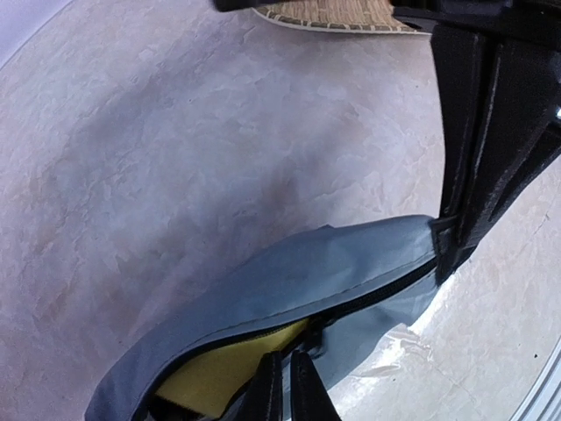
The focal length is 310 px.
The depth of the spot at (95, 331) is 20.4 centimetres.
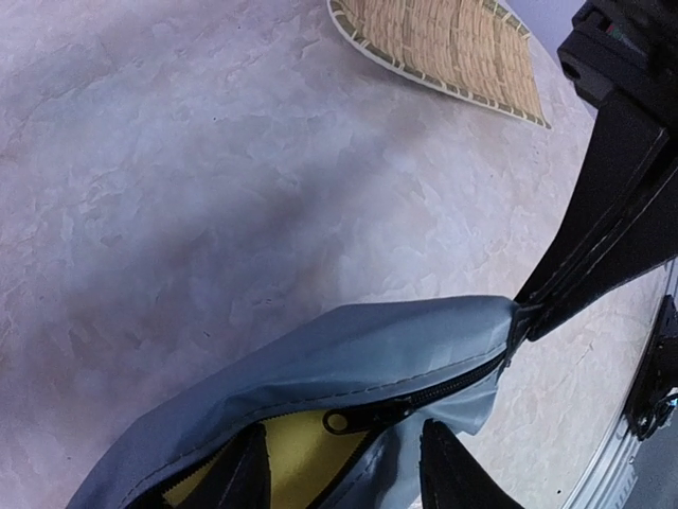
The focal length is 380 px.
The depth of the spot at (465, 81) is 26.5 centimetres.
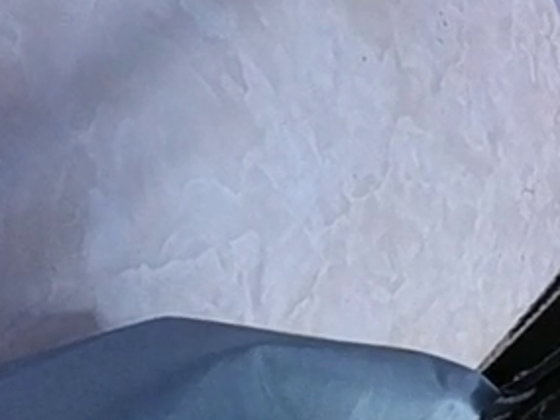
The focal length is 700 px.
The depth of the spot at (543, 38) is 44.1 centimetres.
